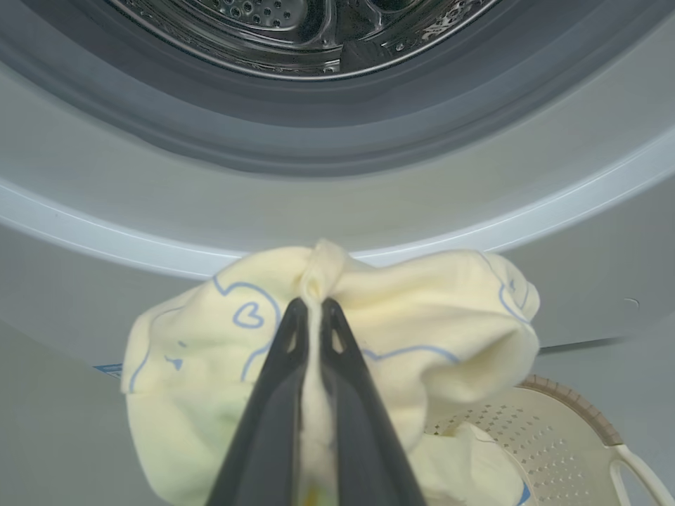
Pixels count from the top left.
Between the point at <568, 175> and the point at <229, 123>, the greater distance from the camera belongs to the point at <568, 175>.
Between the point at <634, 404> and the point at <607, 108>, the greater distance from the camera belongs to the point at <634, 404>.
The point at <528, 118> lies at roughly 188 mm from the camera.
